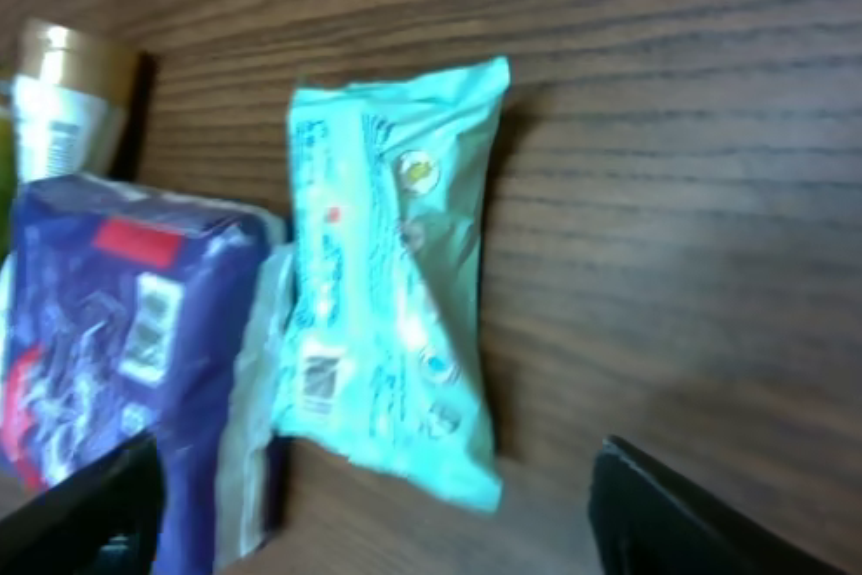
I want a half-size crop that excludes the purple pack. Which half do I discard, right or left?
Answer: Left.
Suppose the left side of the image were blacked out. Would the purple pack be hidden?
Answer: Yes.
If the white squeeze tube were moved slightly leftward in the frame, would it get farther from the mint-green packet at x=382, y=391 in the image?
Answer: Yes.
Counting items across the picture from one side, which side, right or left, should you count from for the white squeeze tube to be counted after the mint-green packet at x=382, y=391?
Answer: Right.
